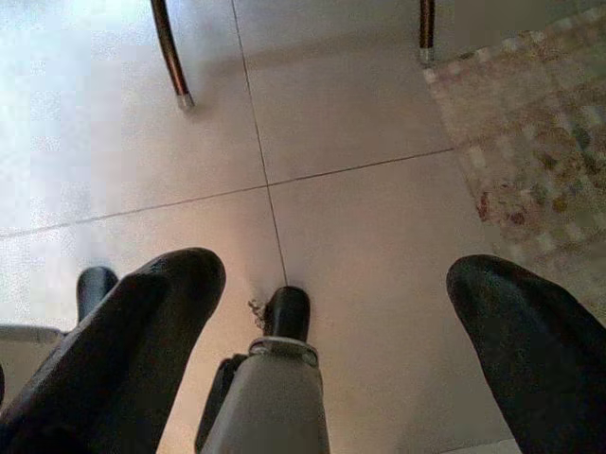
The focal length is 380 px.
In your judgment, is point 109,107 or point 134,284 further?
point 109,107

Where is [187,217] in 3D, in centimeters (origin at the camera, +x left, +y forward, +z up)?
(19.7, 65.5, 1.7)

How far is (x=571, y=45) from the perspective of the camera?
67.8cm

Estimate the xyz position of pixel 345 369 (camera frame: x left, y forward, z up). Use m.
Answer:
(-0.072, 0.653, -0.243)

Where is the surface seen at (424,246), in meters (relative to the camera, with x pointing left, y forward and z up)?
(-0.212, 0.666, -0.034)

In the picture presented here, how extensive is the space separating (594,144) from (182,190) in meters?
0.73

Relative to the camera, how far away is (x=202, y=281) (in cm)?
9.4

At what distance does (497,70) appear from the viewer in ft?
2.22

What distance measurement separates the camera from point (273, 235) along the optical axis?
655mm

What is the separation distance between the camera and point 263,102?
663 millimetres

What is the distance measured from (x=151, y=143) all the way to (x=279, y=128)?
223 mm

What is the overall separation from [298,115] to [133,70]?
0.30m

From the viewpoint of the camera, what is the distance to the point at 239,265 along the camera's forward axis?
653mm

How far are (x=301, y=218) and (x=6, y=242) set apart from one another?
1.668 feet

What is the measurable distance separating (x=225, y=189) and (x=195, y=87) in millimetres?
188

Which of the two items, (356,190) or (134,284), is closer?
(134,284)

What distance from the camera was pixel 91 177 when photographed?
659 millimetres

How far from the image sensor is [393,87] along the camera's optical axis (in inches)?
26.40

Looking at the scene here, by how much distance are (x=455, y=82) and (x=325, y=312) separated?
466 millimetres

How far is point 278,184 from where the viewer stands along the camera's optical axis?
0.66m
